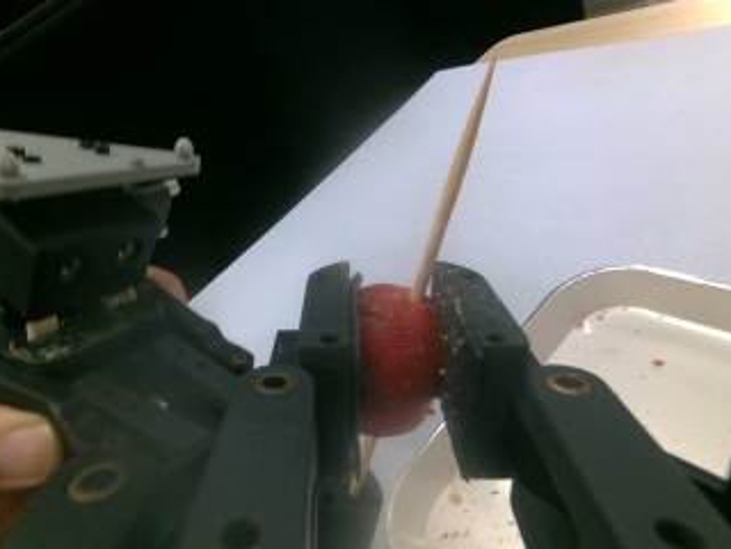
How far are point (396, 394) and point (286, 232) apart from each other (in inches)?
15.43

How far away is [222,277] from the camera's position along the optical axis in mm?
471

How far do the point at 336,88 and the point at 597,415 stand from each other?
1104 mm

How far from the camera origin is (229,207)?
41.68 inches

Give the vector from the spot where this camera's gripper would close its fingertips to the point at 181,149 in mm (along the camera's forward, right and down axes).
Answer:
(39, -61, -45)

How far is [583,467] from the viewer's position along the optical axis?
0.185 ft

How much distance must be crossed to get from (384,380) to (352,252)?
28.8cm

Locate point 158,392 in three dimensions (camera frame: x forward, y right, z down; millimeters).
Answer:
(153, -65, 37)

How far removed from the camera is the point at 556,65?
1.358ft

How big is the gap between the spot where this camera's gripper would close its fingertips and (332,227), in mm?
315

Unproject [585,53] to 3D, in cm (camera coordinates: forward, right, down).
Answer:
(40.2, 17.6, -17.7)

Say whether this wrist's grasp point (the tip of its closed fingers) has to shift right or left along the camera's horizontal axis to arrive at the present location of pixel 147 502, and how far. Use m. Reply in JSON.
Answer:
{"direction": "left", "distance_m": 0.029}

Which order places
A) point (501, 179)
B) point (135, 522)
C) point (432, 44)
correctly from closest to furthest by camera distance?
1. point (135, 522)
2. point (501, 179)
3. point (432, 44)

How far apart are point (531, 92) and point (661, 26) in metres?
0.12

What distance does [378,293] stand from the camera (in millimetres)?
95

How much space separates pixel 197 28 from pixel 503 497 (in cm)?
103.3

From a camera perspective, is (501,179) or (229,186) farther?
(229,186)

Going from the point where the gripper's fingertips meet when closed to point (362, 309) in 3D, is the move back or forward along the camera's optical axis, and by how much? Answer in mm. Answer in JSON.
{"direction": "back", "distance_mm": 21}

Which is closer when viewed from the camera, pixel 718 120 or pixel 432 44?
pixel 718 120

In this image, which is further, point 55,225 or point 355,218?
point 355,218

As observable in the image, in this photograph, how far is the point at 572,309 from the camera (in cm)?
22.0

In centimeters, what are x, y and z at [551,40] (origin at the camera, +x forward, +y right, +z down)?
(51.3, 19.0, -24.0)

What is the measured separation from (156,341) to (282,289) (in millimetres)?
228

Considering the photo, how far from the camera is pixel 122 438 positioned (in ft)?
0.42

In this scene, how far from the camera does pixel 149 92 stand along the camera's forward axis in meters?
0.95

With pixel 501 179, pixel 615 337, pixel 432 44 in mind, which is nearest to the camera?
pixel 615 337

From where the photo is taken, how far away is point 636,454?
58 millimetres
